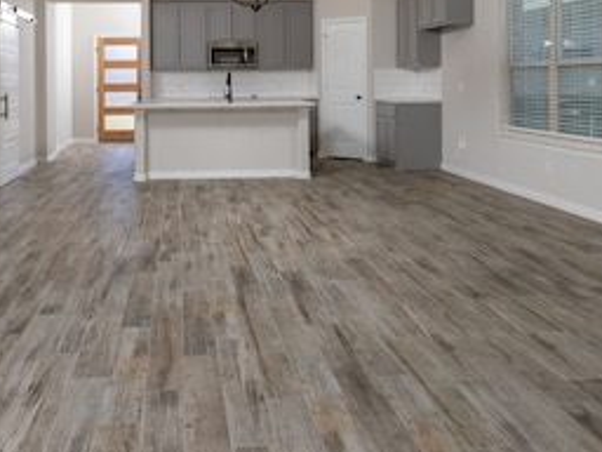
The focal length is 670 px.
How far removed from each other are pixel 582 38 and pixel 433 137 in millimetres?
2995

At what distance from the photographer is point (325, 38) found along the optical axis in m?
9.69

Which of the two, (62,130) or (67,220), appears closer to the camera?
(67,220)

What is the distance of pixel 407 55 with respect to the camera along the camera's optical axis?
8.87 meters

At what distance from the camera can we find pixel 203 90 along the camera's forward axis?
996 centimetres

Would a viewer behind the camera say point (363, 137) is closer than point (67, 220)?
No

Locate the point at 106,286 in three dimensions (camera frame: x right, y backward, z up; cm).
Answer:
(-112, -382, -33)

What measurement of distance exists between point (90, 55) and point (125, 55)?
2.20 feet

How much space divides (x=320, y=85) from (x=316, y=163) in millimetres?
1316

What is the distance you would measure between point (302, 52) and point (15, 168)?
453 centimetres

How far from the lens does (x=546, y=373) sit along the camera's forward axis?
9.39ft

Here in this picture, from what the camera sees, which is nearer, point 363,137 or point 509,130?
point 509,130

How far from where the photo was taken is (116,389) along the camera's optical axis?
8.41 ft

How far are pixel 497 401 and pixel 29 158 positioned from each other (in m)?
7.54

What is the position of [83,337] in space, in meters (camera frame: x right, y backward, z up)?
(-1.00, -3.05, -0.49)

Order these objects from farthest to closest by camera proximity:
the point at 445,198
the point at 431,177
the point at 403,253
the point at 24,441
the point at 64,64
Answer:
the point at 64,64, the point at 431,177, the point at 445,198, the point at 403,253, the point at 24,441

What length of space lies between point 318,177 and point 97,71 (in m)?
6.29

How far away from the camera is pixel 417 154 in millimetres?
8806

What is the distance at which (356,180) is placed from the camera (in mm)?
7924

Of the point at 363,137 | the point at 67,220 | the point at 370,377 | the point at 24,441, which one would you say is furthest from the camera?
the point at 363,137

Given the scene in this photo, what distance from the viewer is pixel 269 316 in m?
3.40

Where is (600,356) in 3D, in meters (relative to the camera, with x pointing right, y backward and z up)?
(1.22, -3.05, -0.51)

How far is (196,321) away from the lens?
130 inches
